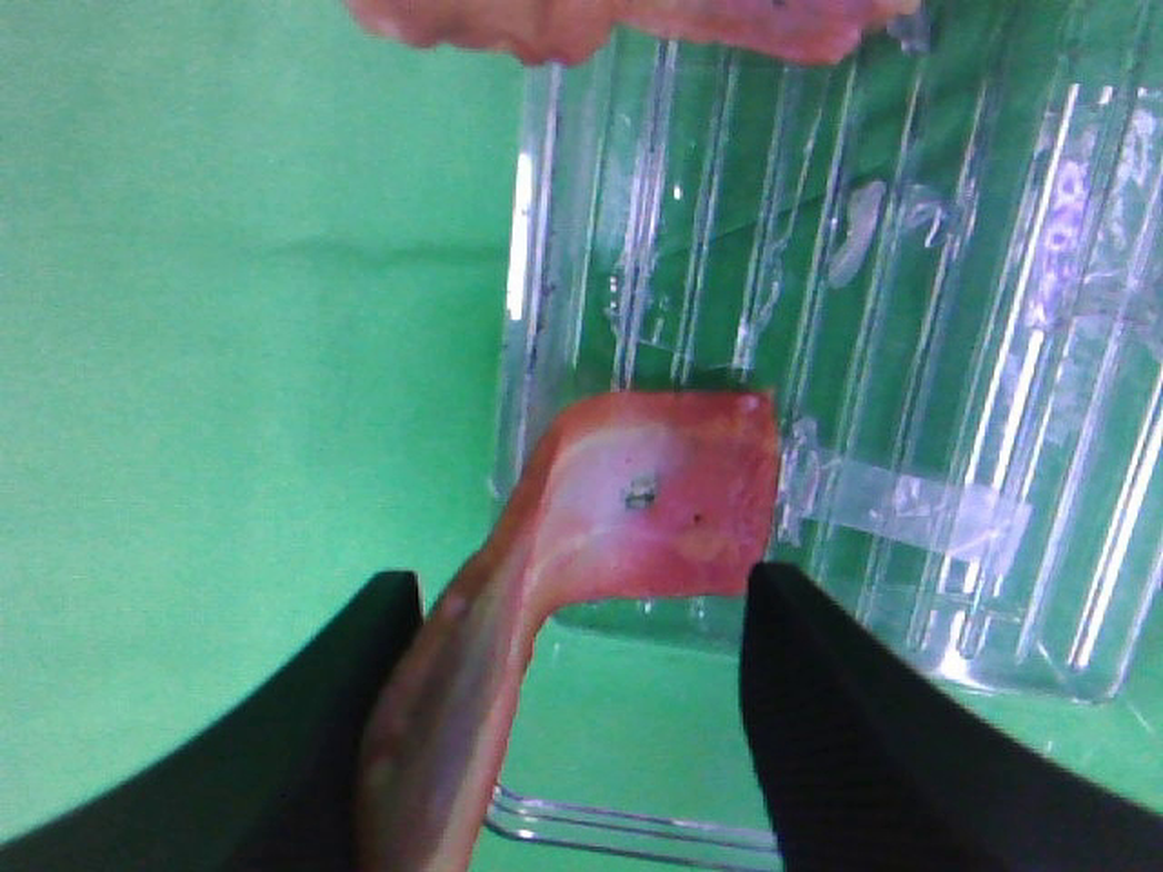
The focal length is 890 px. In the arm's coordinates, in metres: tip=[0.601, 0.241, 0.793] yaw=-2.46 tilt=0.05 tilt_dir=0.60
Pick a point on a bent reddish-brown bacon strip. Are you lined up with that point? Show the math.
Bent reddish-brown bacon strip: at (636, 511)
Where the gripper would land: (587, 473)
Gap right in the picture ≈ 0.010 m
Gap up in the picture ≈ -0.010 m
Picture right, in the arm's axes = (cos(yaw), sin(yaw)) = (cos(-2.46), sin(-2.46)) = (-0.777, -0.630)
Picture up, in the arm's axes = (-sin(yaw), cos(yaw)) = (0.630, -0.777)
Move = gap right × picture right + gap up × picture up = 0.010 × (-0.777, -0.630) + (-0.010) × (0.630, -0.777) = (-0.014, 0.001) m
Goal = tip + move = (0.601, 0.241) + (-0.014, 0.001) = (0.587, 0.242) m
Length of the move = √((-0.014)² + 0.001²) = 0.014 m
Lined up (within 0.02 m)? 0.014 < 0.02, so yes
